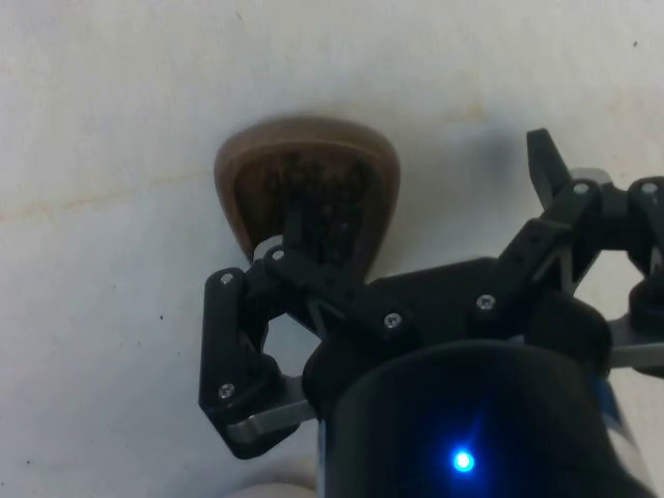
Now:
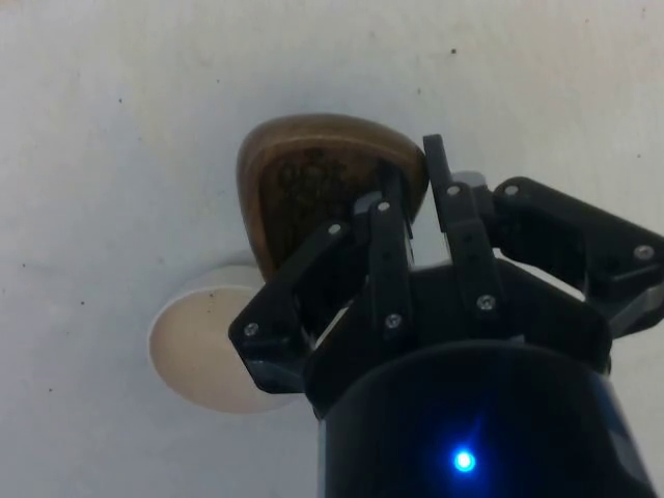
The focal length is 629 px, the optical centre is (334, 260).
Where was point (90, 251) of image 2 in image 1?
[106, 453]
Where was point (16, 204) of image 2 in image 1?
[24, 405]
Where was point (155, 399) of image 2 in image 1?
out of view
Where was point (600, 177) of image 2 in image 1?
out of view
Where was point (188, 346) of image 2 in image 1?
out of view
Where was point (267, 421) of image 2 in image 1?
out of view
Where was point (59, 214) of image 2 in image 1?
[74, 417]
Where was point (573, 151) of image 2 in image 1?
out of view
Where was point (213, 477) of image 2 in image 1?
out of view
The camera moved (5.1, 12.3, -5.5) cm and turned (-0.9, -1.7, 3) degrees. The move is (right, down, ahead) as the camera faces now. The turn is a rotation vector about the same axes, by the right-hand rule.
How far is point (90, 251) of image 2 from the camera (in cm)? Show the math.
Same point in image 1: (106, 453)
Lens distortion: small
Corrected for the turn = (106, 453) rotated by (0.9, 1.7, -3) degrees = (138, 451)
Disparity in y = 451 - 251 = 200 px
Pixels from centre = 451 - 260 = 191 px
Depth = (focal length * move down - pixels from centre * move ahead) / disparity = (629 * 12.3 - 191 * (-5.5)) / 200 = (7736.7 - (-1050.5)) / 200 = 8787.2 / 200 = 43.9 cm
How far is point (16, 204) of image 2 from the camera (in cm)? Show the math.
Same point in image 1: (24, 405)
Lens distortion: small
Corrected for the turn = (24, 405) rotated by (0.9, 1.7, -3) degrees = (56, 408)
Disparity in y = 408 - 204 = 204 px
Pixels from centre = 408 - 260 = 148 px
Depth = (focal length * move down - pixels from centre * move ahead) / disparity = (629 * 12.3 - 148 * (-5.5)) / 204 = (7736.7 - (-814)) / 204 = 8550.7 / 204 = 41.9 cm
